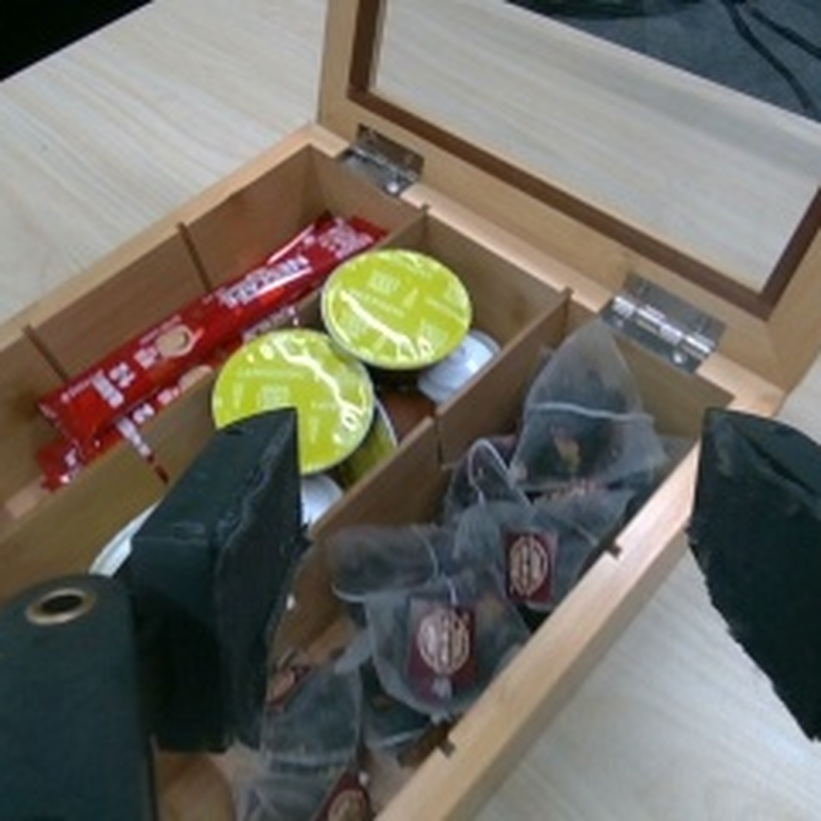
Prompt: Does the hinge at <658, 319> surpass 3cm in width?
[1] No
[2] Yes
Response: [1] No

